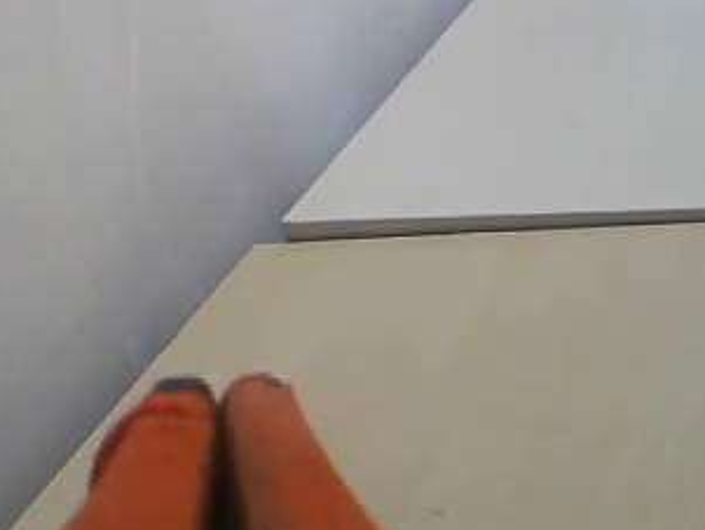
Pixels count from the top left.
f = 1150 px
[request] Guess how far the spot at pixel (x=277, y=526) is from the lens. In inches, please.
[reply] Approx. 3.5in
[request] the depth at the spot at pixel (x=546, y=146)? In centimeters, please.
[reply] Approx. 107.7cm
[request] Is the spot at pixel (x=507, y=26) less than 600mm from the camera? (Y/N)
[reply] N
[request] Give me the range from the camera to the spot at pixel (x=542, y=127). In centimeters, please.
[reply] Approx. 111.6cm
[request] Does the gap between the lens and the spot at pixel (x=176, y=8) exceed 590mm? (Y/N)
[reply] Y
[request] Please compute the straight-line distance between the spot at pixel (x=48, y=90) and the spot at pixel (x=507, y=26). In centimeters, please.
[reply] Approx. 62.1cm
